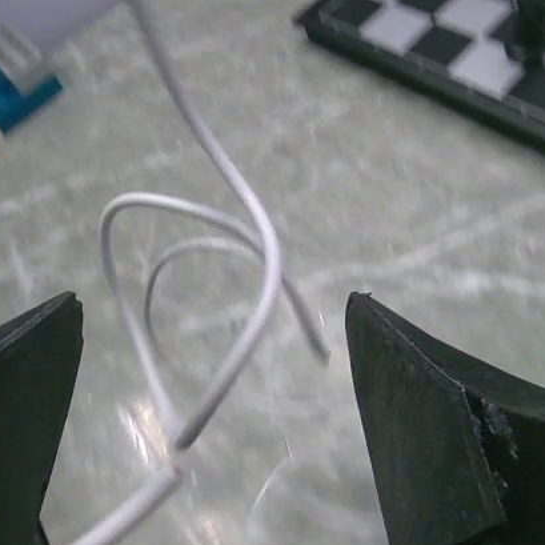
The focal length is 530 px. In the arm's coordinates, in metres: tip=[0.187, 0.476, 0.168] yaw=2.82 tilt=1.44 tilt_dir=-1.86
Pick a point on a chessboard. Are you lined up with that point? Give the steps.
Chessboard: pixel (423, 11)
Spot straight below the gripper: (298, 425)
Offset right in the image ~ 0.109 m
Offset up in the image ~ 0.264 m
Image right, in the arm's axes = (cos(yaw), sin(yaw)) = (cos(2.82), sin(2.82)) = (-0.949, 0.316)
Image up, in the arm's axes = (-sin(yaw), cos(yaw)) = (-0.316, -0.949)
Move = offset right * image right + offset up * image up = 0.109 * (-0.949, 0.316) + 0.264 * (-0.316, -0.949) = (-0.187, -0.216) m
Goal = tip + move = (0.187, 0.476) + (-0.187, -0.216) = (0.000, 0.260) m
Distance to move = sqrt((-0.187)**2 + (-0.216)**2) = 0.286 m
Lined up (within 0.02 m)? 0.286 >= 0.02, so no
